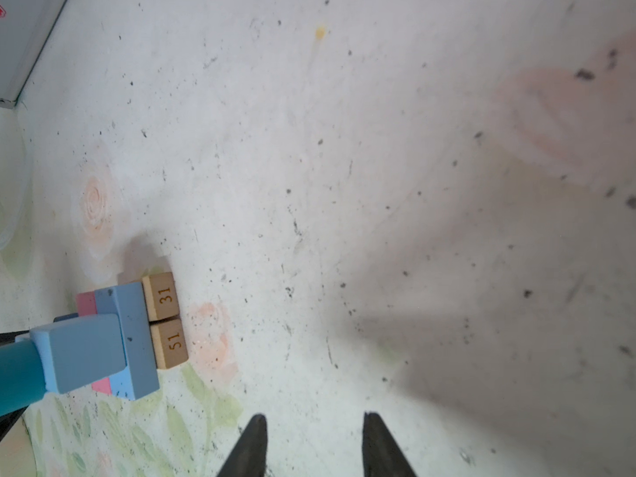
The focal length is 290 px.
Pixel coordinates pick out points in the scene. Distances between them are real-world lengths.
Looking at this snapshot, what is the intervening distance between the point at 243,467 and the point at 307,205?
0.280 feet

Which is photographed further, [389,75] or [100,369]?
[100,369]

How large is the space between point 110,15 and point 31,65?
14.5 cm

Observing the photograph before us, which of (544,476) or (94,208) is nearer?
(544,476)

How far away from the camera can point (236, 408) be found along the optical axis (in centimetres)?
15.3

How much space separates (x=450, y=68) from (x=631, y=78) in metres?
0.041

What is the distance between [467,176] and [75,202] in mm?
292

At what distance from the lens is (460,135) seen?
0.091 meters

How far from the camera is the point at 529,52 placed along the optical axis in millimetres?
82

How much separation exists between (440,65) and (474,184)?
0.035 metres

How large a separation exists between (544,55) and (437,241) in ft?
0.169

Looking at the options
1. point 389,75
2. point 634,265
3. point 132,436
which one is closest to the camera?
point 634,265

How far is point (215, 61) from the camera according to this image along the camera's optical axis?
0.479 feet

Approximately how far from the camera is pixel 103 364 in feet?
0.477

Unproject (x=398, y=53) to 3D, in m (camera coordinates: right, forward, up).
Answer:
(0.026, 0.100, 0.055)

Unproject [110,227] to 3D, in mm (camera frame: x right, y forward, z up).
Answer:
(-152, 216, 7)

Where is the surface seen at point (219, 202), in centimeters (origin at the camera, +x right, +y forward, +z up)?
(-5.0, 15.0, 1.6)

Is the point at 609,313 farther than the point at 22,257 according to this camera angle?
No

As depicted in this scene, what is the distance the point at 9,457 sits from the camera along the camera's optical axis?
37.6 cm

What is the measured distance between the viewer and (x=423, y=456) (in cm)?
10.1

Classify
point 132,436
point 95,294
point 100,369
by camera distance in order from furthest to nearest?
point 132,436
point 95,294
point 100,369

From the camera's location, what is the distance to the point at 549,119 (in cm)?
8.0

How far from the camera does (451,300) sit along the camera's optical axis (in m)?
0.094
